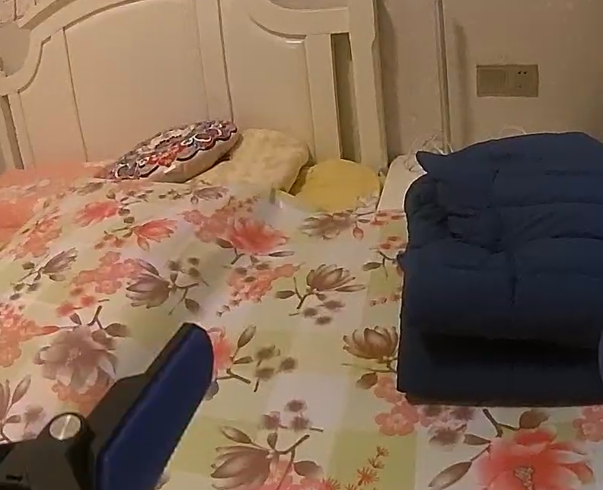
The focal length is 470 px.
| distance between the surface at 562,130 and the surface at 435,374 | 1107 mm |
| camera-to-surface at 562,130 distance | 1140 mm |
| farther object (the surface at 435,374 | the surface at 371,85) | the surface at 371,85 |
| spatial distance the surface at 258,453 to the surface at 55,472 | 261 mm |
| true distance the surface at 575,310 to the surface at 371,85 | 1005 mm |
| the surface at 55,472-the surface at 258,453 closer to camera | the surface at 55,472 |
